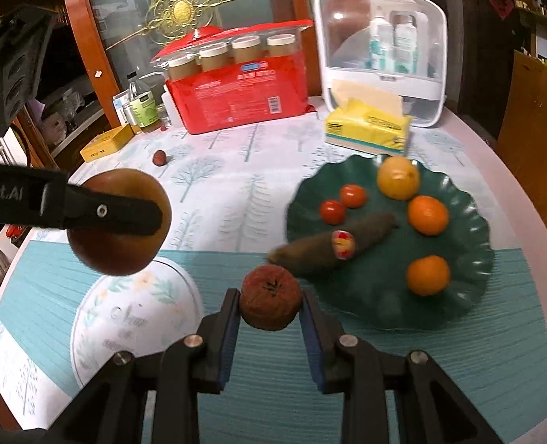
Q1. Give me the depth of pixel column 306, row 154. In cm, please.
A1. 38.3 cm

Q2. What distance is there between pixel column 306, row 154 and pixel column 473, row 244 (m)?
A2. 0.283 m

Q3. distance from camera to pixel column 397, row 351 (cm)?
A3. 16.5 cm

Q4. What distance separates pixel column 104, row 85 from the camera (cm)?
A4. 58.4 cm

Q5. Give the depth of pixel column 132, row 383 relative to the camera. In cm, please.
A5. 5.2 cm

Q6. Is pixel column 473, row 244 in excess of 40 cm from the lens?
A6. no

